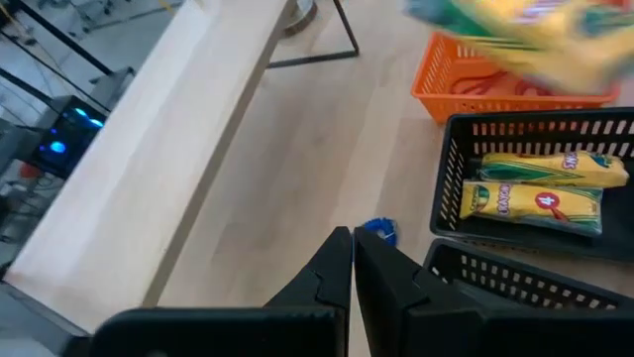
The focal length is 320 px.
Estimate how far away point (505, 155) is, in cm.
27.7
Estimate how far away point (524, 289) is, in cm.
22.5
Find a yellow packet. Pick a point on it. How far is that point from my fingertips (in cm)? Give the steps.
Where the fingertips would meet: pixel (349, 237), depth ≈ 11.0 cm
Yellow packet: pixel (584, 169), depth ≈ 23.7 cm
Forward = object depth − fingertip depth = 23.7 − 11.0 = 12.7 cm
Right of the fingertips ≈ 18.8 cm
Down from the fingertips ≈ -2.8 cm
Total distance = √(forward² + right² + down²) = √(12.7² + 18.8² + (-2.8)²) = 22.9 cm
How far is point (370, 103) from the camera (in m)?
0.403
